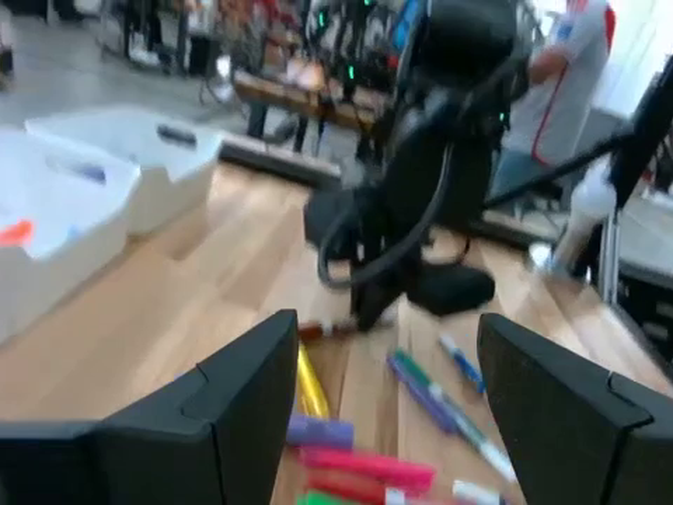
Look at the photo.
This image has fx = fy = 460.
> How far does the camera sit from the spot at x=574, y=98? Give it in centimeters.
176 cm.
> In this picture, how far from the camera is the spot at x=260, y=347? Give it in centimeters.
8 cm.
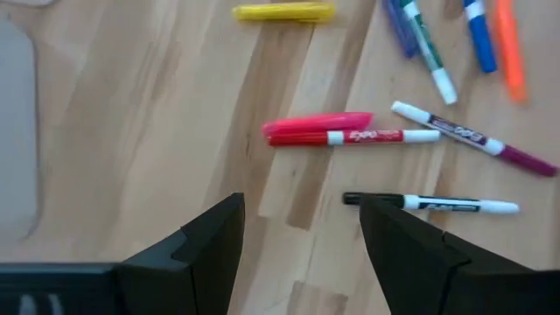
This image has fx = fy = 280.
> How far does the camera sit from the spot at x=396, y=301? Give it in centimeters.
8 cm.
> In this picture, how far from the camera is the spot at x=367, y=241? Give it in centimeters.
10 cm.
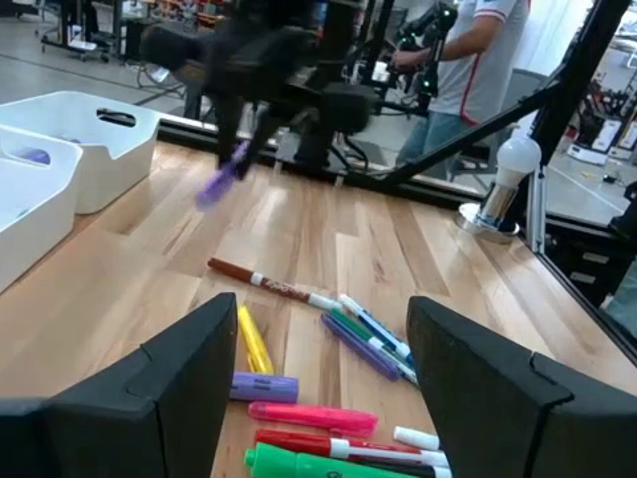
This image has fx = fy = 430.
> How far does the camera sit from the spot at x=227, y=238? Give it in centimeters.
49 cm.
> In this picture, how far from the camera is the spot at x=110, y=262? Give it in centimeters.
39 cm.
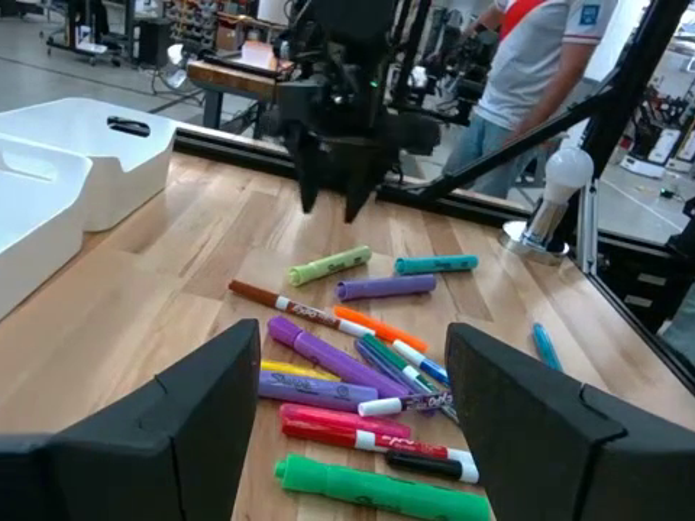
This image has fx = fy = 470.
> How far does the camera sit from the spot at x=545, y=181? Give it in centimeters.
68 cm.
> In this picture, how far from the camera is the spot at x=151, y=239? Give it in centimeters.
47 cm.
